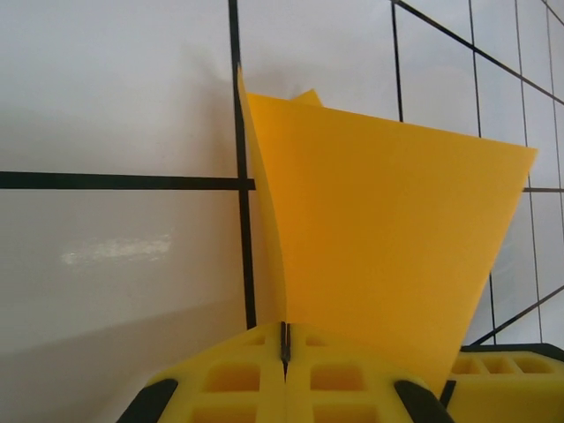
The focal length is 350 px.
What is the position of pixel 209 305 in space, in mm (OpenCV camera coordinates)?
(-22, 29, 108)

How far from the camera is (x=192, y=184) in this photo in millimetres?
107

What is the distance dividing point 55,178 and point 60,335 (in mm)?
38

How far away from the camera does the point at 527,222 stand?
0.298m

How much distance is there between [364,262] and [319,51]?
9.2cm

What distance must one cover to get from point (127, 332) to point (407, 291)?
8.0 cm

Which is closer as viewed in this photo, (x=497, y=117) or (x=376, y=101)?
(x=376, y=101)

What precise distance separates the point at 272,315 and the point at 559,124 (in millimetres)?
422

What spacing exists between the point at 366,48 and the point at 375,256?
11.1 centimetres

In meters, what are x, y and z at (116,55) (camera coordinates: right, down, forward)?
(-0.045, -0.043, 0.095)

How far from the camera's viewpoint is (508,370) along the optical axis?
0.119m

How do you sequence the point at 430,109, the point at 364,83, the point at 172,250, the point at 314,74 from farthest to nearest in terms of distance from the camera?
the point at 430,109
the point at 364,83
the point at 314,74
the point at 172,250

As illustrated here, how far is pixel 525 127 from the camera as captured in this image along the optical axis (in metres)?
0.309

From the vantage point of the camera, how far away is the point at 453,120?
0.220m

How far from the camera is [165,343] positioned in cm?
9.8

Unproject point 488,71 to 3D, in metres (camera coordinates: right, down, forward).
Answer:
(0.155, -0.106, 0.261)

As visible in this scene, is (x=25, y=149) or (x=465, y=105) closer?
(x=25, y=149)

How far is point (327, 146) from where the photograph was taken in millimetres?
108

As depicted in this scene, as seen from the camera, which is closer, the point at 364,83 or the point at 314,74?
the point at 314,74

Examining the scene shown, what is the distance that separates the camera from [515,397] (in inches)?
4.32

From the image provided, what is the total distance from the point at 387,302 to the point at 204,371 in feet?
0.199

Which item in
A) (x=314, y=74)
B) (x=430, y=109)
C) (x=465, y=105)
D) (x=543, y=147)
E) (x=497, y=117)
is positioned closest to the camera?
(x=314, y=74)

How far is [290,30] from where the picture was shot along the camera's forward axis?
13.6 cm
